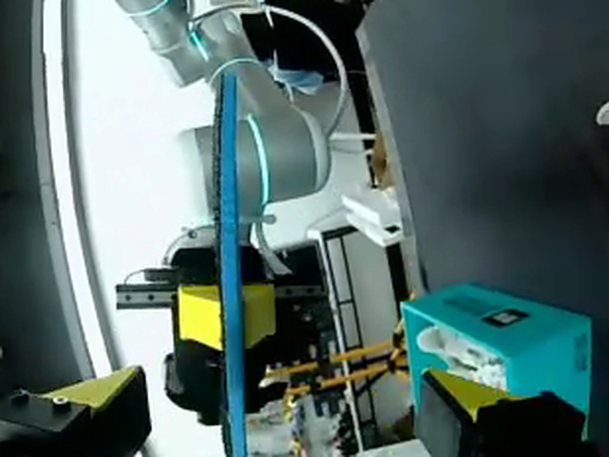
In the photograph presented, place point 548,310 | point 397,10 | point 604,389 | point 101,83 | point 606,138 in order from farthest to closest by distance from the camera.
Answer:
point 101,83 > point 397,10 > point 548,310 > point 604,389 > point 606,138

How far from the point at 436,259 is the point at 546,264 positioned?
15.19 inches

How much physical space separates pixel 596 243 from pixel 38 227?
329.2 centimetres

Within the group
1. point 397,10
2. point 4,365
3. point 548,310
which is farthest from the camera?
point 4,365

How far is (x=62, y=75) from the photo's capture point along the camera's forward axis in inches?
110.49

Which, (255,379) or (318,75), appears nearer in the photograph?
(255,379)

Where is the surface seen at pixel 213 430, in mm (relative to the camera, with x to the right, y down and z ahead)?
(-759, 1739, 3218)

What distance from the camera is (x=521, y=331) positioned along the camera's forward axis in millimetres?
460

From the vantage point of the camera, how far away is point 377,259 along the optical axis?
11.056ft

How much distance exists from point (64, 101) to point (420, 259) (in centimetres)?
311.2

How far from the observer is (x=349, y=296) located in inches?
131.66

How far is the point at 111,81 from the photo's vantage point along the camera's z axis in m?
3.061

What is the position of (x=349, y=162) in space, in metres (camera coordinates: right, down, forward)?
(0.370, -0.534, 3.345)

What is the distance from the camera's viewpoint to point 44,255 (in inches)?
106.63

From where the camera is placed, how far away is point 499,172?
0.580m

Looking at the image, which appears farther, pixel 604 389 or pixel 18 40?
pixel 18 40

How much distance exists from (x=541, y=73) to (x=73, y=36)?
12.441 feet

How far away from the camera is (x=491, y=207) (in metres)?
0.627

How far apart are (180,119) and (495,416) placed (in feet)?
10.989

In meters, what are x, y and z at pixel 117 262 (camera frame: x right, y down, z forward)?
(-1.503, 0.286, 3.111)

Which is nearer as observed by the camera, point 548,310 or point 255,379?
point 255,379

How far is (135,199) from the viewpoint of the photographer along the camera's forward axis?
3115mm

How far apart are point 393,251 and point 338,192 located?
66.8cm
